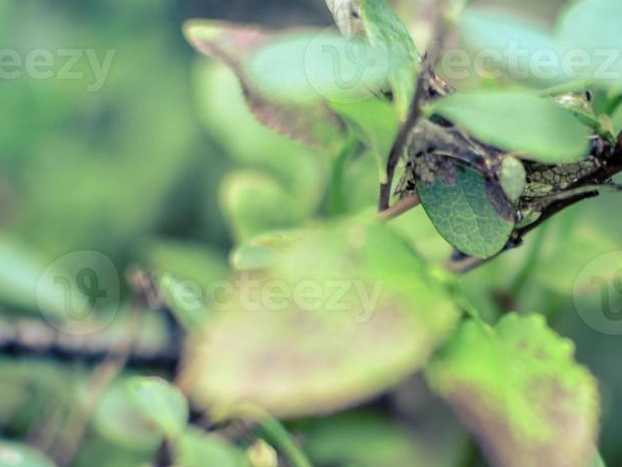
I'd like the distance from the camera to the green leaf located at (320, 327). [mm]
109mm.
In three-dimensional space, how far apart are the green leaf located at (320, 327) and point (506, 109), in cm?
2.2cm.
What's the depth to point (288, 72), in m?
0.106m.
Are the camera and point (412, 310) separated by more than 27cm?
No.
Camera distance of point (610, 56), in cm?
10.9cm.
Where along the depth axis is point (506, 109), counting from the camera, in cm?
10.9cm.
